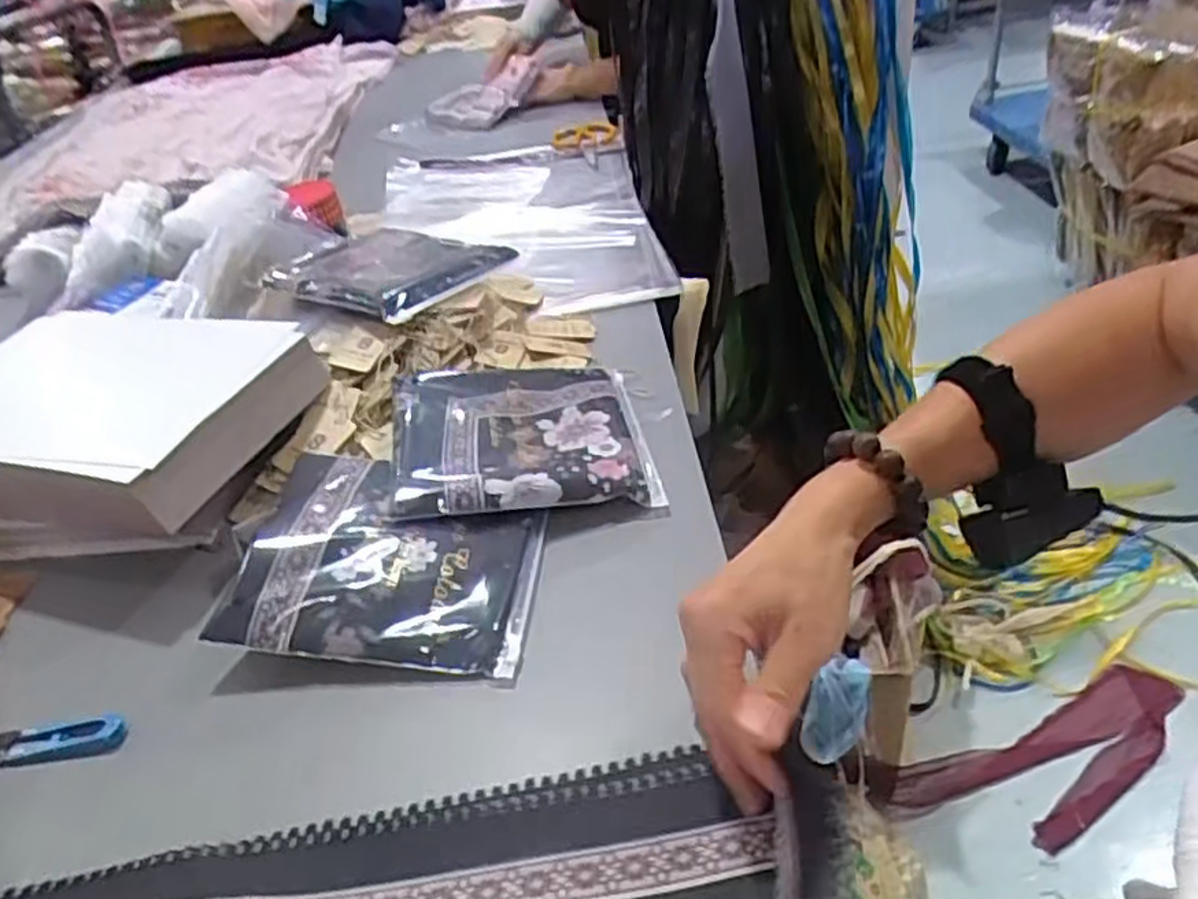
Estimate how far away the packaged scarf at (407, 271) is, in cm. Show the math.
Edge pixels: (263, 285), (518, 254)
Real size parallel to the image plane ≈ 25.9 cm
Size in the image = √((518 − 263)² + (285 − 254)²) = 257 px
Focal length ≈ 860 px
Depth = focal length × real size ÷ size in the image = 860 × 25.9 ÷ 257 = 86.7 cm
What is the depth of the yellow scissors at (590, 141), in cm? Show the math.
Edge pixels: (551, 144), (621, 144)
Real size parallel to the image plane ≈ 11.0 cm
Size in the image = 621 − 551 = 70 px
Depth = focal length × real size ÷ size in the image = 860 × 11.0 ÷ 70 = 135.1 cm
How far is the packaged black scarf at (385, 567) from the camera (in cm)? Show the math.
Edge pixels: (246, 548), (532, 605)
Real size parallel to the image plane ≈ 20.1 cm
Size in the image = √((532 − 246)² + (605 − 548)²) = 292 px
Depth = focal length × real size ÷ size in the image = 860 × 20.1 ÷ 292 = 59.2 cm
